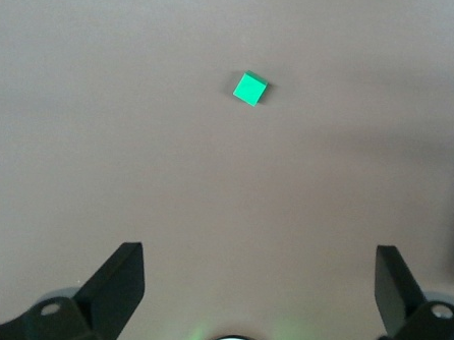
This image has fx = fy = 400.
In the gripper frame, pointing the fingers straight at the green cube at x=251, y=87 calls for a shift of 4 cm to the left and 8 cm up.
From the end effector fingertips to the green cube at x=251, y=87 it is 41 cm.
